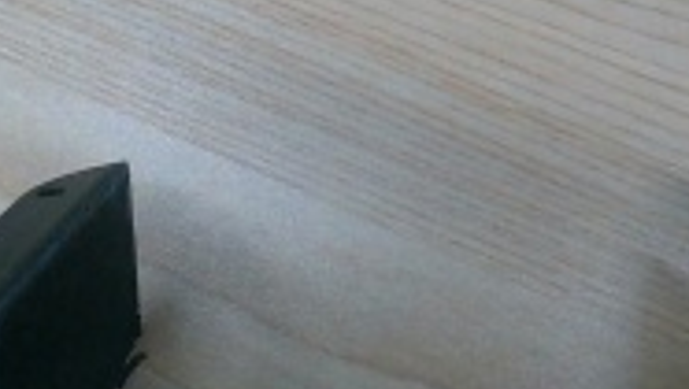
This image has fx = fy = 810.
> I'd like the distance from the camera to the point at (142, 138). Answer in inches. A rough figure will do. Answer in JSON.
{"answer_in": 5}
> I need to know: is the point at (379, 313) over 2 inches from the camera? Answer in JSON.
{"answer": true}
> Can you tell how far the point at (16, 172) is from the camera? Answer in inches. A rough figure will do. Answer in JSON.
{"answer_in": 5}
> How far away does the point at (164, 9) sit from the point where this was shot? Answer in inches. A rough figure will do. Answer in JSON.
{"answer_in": 5}
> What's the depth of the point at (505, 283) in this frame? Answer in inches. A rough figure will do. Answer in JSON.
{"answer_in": 4}
